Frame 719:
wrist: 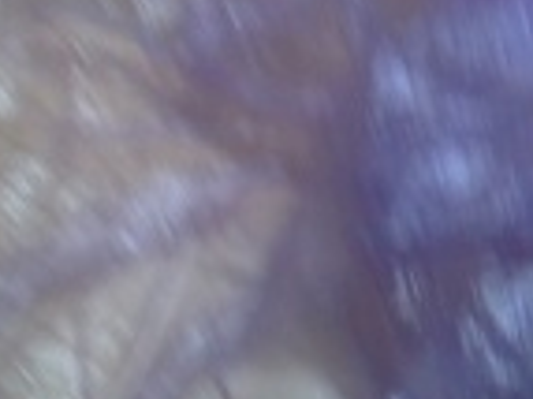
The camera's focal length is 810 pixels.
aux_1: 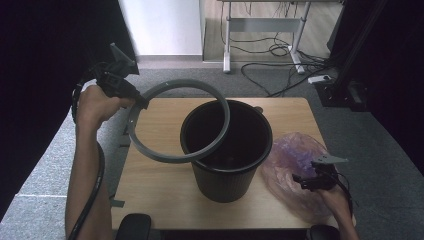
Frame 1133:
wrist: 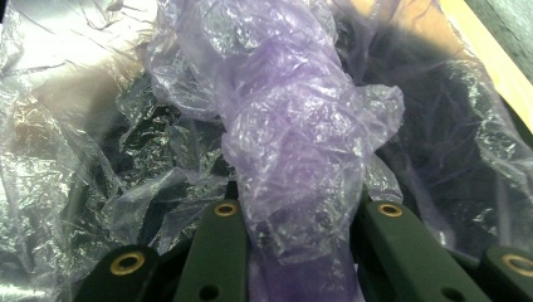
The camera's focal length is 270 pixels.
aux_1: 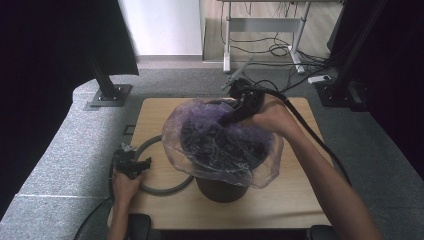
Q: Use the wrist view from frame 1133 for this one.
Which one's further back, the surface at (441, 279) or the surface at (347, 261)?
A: I think the surface at (347, 261).
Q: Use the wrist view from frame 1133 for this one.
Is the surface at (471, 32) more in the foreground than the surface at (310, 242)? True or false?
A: False.
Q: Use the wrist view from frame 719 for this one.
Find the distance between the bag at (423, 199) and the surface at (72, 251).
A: I get 2.7 inches.
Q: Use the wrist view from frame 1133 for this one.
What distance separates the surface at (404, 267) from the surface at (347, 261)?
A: ~0.8 inches
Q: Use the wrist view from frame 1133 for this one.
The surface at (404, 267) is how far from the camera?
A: Roughly 2.2 inches from the viewpoint.
